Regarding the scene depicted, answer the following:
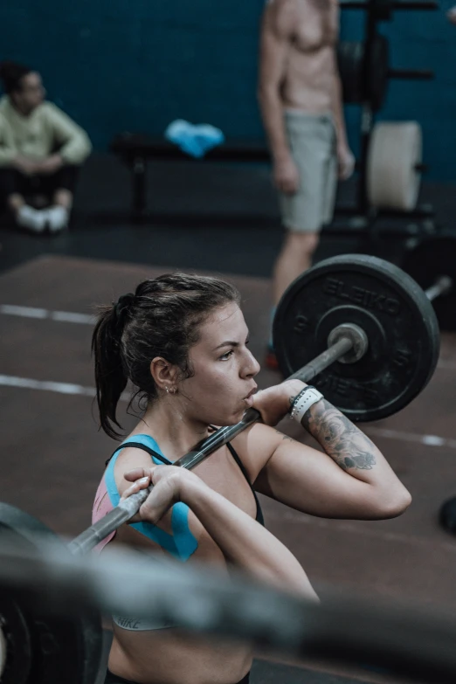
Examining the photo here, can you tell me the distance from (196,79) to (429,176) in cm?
222

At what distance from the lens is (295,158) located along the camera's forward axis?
3.85 metres

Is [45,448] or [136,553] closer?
[136,553]

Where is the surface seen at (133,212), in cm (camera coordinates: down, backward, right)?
(-93, -651, -68)

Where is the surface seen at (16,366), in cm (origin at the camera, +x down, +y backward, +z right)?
(11, -388, -91)

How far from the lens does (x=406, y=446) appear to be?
10.7ft

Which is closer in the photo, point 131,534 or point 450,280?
point 131,534

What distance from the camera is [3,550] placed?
49 centimetres

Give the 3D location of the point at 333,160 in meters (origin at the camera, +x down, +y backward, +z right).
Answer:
(-0.81, -4.00, 0.47)

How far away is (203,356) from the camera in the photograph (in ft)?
4.58

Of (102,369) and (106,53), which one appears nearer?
(102,369)

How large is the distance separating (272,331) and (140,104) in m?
6.53

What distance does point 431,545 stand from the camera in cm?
264

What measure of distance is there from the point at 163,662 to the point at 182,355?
467 millimetres

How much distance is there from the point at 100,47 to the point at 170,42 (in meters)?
0.66

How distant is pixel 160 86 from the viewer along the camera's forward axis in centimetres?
808

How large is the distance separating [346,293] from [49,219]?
432 centimetres

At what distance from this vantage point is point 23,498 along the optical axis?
2.81m

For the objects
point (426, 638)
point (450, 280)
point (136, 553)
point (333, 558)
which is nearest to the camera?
point (426, 638)

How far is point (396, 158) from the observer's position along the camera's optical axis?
17.8ft

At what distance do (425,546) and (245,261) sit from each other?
10.2ft

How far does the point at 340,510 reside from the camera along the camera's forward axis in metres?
1.49

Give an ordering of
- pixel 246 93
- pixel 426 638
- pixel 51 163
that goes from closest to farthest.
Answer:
pixel 426 638 → pixel 51 163 → pixel 246 93
